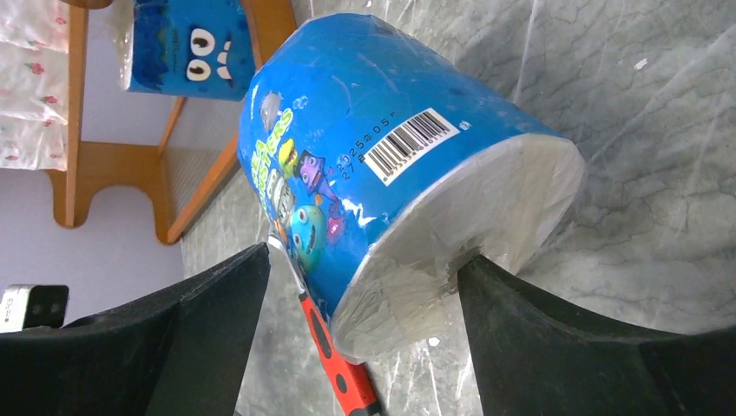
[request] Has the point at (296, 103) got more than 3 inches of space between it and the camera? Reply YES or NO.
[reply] YES
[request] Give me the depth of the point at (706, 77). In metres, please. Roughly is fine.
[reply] 0.13 metres
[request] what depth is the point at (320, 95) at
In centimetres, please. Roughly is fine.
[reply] 12 centimetres
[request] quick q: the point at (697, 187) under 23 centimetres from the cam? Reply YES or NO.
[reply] YES
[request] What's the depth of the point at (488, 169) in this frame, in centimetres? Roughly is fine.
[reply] 10 centimetres
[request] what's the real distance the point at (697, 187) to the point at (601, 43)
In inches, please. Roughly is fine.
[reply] 3 inches
